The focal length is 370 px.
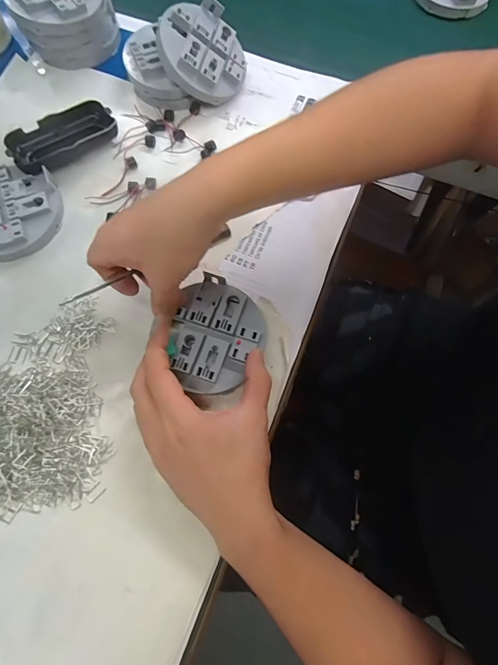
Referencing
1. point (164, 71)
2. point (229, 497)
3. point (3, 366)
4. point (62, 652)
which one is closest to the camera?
point (229, 497)

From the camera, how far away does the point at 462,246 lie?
1.067 m

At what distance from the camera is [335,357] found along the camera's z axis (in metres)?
0.484

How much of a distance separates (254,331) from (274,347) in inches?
1.15

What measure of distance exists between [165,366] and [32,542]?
17.8 centimetres

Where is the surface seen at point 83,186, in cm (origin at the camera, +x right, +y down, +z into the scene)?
(-17.8, -15.9, 39.0)

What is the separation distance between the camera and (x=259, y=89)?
1.390 ft

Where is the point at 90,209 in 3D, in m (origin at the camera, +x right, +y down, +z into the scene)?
(-0.166, -0.132, 0.383)

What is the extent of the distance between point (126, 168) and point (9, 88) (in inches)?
7.33

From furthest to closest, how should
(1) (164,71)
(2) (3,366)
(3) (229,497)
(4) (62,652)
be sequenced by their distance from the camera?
(1) (164,71) > (2) (3,366) > (4) (62,652) > (3) (229,497)

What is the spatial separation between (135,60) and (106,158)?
0.378ft

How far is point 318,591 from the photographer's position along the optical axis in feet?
0.891

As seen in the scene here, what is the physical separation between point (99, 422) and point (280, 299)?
19.8 cm

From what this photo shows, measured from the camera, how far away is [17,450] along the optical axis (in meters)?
0.319

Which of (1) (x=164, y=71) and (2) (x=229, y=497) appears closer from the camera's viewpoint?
(2) (x=229, y=497)

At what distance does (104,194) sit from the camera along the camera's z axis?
387mm

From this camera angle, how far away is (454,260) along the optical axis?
1.101 m

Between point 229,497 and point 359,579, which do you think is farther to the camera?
point 359,579

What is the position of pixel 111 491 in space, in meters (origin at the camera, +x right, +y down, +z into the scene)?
(-0.111, 0.127, 0.317)

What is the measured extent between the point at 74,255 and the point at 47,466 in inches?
7.75

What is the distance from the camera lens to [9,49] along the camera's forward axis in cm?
44.5

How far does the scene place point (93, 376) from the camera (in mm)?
343
